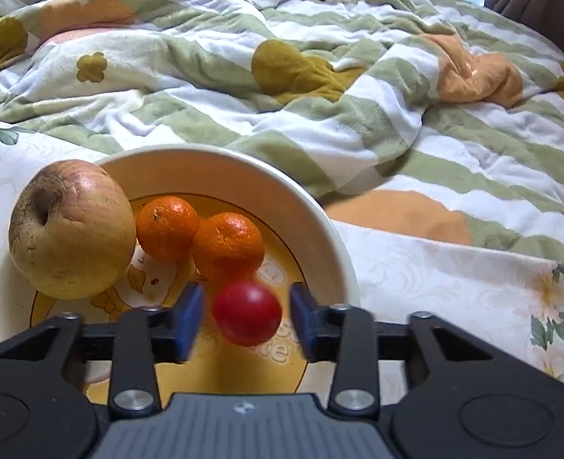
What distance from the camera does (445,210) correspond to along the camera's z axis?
419 mm

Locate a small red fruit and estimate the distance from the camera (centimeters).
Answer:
[246,312], 14.7 centimeters

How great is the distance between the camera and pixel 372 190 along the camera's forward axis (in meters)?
0.45

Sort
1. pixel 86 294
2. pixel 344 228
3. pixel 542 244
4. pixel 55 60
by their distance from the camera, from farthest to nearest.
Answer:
pixel 55 60 → pixel 542 244 → pixel 344 228 → pixel 86 294

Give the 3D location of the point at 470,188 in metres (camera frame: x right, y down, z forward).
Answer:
(0.259, -0.051, 0.467)

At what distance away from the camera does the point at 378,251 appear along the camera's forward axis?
0.779ft

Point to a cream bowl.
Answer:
(238, 165)

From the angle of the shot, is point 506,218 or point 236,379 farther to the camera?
point 506,218

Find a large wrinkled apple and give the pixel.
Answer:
(72, 230)

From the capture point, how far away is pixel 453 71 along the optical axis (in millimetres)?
575

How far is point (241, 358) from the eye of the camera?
0.18 meters

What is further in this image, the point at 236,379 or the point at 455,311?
the point at 455,311

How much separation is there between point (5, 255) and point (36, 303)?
0.03 m

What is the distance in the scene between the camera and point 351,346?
0.08 meters

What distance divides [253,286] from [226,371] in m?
0.06

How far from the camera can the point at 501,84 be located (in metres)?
0.58

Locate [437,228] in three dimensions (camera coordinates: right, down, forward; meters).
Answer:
(0.173, 0.002, 0.391)

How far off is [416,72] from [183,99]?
1.235 feet

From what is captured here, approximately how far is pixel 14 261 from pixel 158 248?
0.08m

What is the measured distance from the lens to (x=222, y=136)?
0.51 metres

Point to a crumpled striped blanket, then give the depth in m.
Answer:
(288,69), 0.536 m
